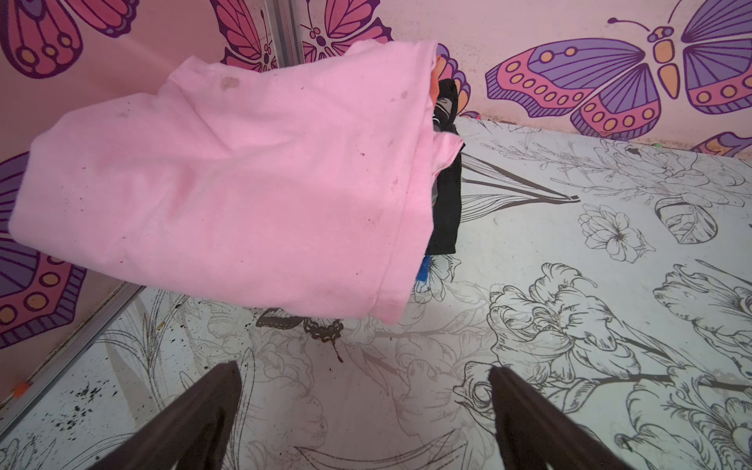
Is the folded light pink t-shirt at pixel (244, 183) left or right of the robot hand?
left
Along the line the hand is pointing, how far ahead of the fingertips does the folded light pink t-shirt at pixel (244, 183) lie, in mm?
about 95 mm
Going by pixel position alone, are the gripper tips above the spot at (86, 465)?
yes
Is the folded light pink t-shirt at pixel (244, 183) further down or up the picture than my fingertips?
up
